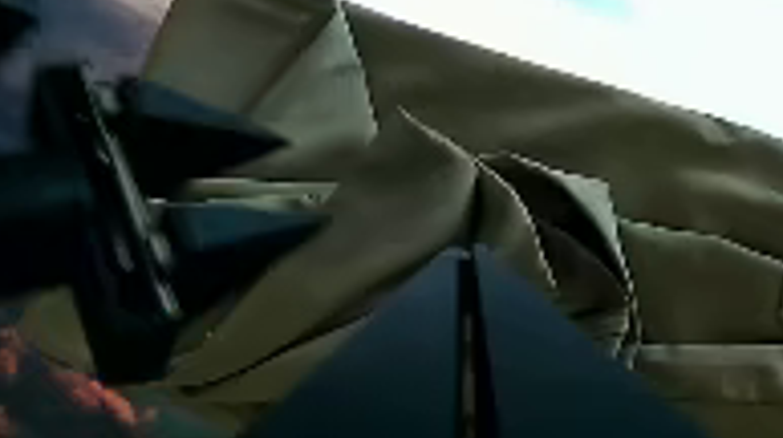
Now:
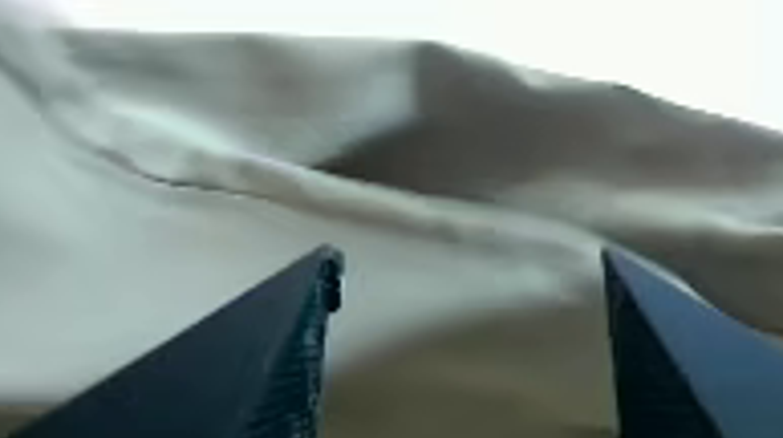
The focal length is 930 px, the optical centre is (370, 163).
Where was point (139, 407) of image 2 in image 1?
on the gripper
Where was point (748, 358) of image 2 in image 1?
on the gripper
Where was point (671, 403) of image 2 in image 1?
on the gripper
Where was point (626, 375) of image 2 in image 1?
on the gripper
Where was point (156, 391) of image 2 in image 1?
on the gripper
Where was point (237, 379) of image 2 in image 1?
on the gripper
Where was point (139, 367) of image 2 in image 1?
on the gripper
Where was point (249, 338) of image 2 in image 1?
on the gripper
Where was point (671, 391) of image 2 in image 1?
on the gripper
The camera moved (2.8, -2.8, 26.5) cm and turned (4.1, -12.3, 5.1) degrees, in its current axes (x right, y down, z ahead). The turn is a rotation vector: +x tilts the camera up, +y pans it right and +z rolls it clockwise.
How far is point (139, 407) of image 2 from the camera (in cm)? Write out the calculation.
Match in image 1: it moves with the camera, so can't triangulate
Depth by eye ≈ 10.6 cm
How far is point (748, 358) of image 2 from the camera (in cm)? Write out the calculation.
Match in image 1: it moves with the camera, so can't triangulate
Depth by eye ≈ 11.8 cm
